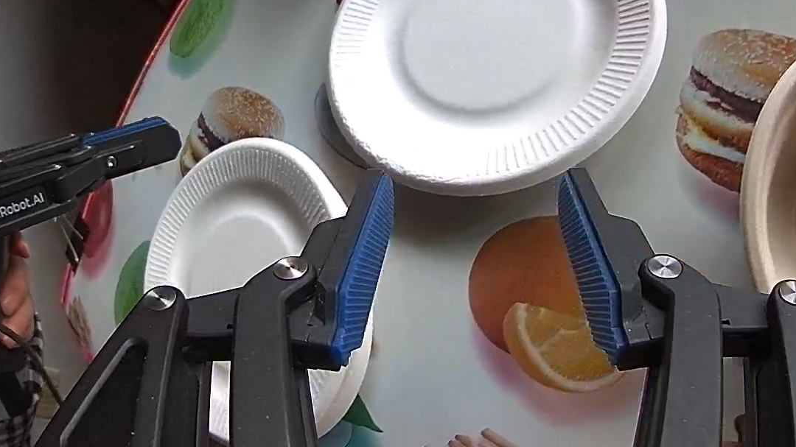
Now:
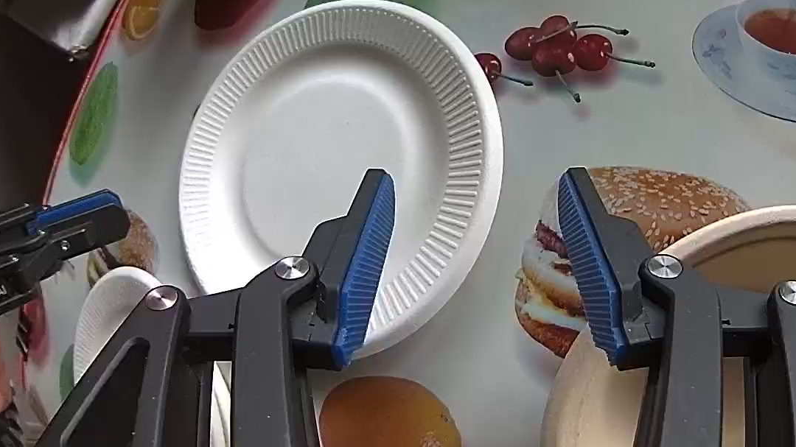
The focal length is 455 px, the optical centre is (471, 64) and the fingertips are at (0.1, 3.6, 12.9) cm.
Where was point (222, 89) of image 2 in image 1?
out of view
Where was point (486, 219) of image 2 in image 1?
[652, 65]
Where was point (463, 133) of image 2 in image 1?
out of view
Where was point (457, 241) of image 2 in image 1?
[626, 84]
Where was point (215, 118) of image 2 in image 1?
out of view
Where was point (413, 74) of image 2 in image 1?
out of view
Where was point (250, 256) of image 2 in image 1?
[413, 108]
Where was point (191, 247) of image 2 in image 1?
[344, 101]
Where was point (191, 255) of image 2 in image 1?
[343, 109]
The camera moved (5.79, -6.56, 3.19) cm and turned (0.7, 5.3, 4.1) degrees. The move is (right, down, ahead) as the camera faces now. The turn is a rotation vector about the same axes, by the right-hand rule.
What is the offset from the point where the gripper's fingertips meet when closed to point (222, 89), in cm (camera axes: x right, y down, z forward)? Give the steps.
Same point in image 1: out of view, so can't triangulate
Depth ≈ 22.8 cm
Right of the camera ≈ -14.0 cm
Down from the camera ≈ 1.4 cm
From the fingertips = (right, down, depth) − fingertips = (-14.0, 1.4, 22.8) − (0.1, 3.6, 12.9) = (-14.1, -2.2, 9.9) cm
Between the fingers? no
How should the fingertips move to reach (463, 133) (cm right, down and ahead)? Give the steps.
Same point in image 1: out of view, so can't triangulate
Depth ≈ 18.4 cm
Right of the camera = (x − centre x) × depth / focal length = (463 − 471) × 18.4 / 455 = -0.3 cm
Down from the camera = (y − centre y) × depth / focal length = (133 − 64) × 18.4 / 455 = 2.8 cm
From the fingertips = (right, down, depth) − fingertips = (-0.3, 2.8, 18.4) − (0.1, 3.6, 12.9) = (-0.4, -0.8, 5.5) cm
Between the fingers? no
